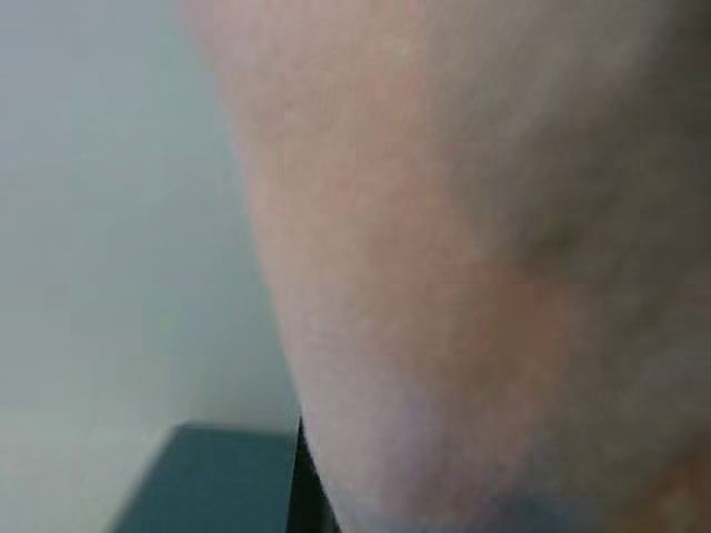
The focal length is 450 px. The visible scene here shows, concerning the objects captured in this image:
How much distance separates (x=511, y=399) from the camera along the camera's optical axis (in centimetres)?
6.9

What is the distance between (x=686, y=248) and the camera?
68 millimetres

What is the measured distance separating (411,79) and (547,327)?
0.148 ft

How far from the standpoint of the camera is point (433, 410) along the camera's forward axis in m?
0.07

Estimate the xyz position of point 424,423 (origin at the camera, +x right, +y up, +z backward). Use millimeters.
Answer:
(10, -24, -70)

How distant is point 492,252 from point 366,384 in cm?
2.9

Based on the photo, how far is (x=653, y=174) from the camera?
67 millimetres

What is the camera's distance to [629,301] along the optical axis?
2.71 inches

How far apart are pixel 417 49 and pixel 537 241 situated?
37mm

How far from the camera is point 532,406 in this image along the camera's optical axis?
0.226ft

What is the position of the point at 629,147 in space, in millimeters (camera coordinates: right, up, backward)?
(40, 18, -67)

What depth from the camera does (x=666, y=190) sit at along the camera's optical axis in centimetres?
6.7

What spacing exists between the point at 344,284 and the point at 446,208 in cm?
2.0

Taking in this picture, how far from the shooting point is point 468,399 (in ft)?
0.23

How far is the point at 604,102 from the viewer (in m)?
0.07

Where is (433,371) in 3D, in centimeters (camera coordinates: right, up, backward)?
(1.2, -1.6, -7.0)

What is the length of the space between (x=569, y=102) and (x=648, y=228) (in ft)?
0.07
